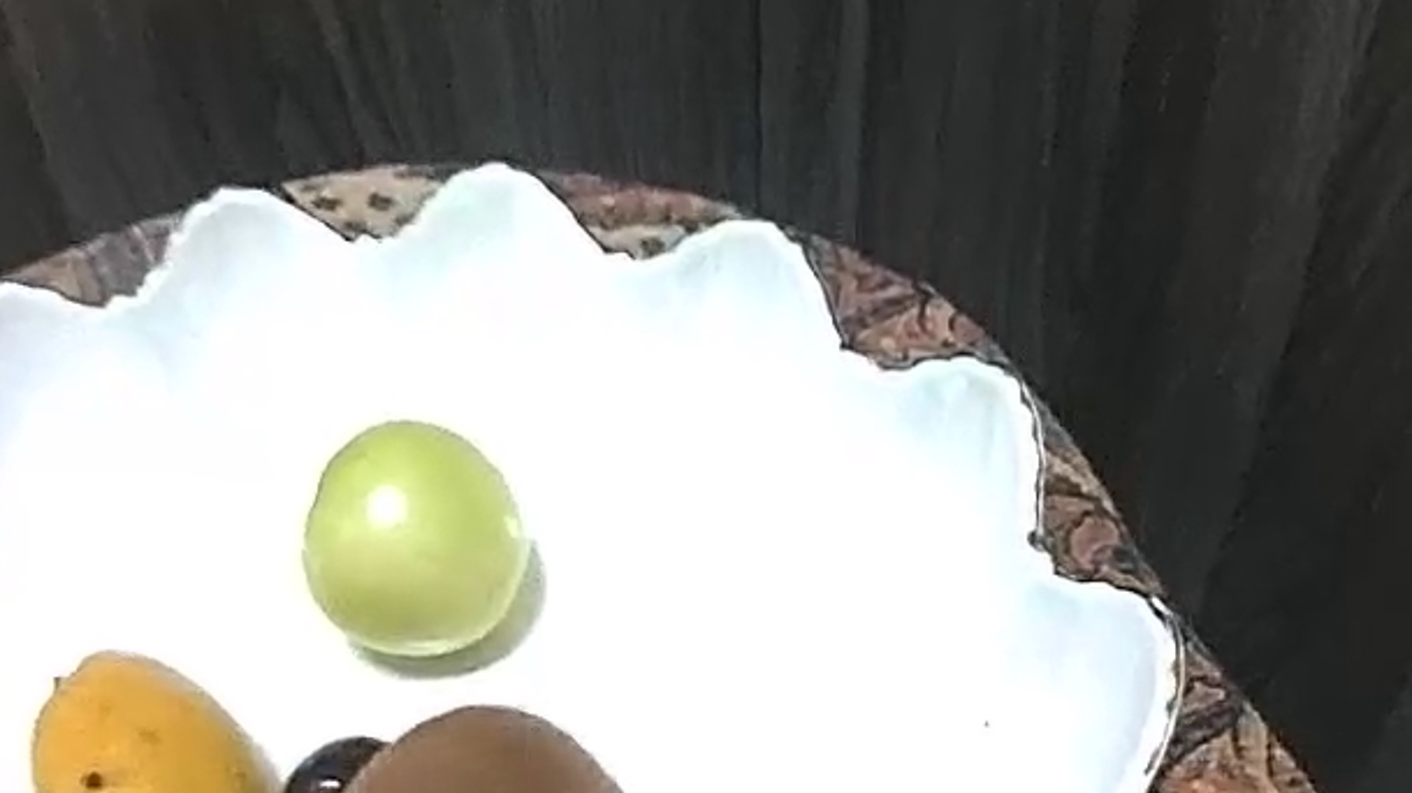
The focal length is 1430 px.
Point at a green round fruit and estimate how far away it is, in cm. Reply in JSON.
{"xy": [418, 543], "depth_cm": 26.9}
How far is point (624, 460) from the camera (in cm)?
30.9
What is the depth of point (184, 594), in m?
0.298
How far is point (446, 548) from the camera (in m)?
0.271
